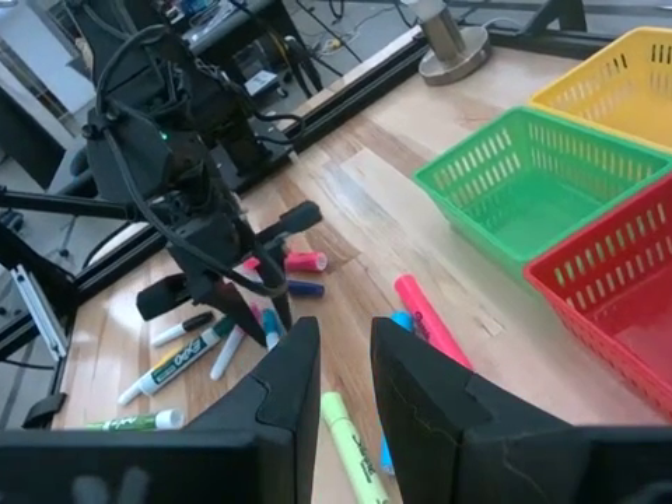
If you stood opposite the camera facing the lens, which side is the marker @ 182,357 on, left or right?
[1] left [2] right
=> [2]
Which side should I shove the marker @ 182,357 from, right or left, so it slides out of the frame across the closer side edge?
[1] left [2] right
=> [2]
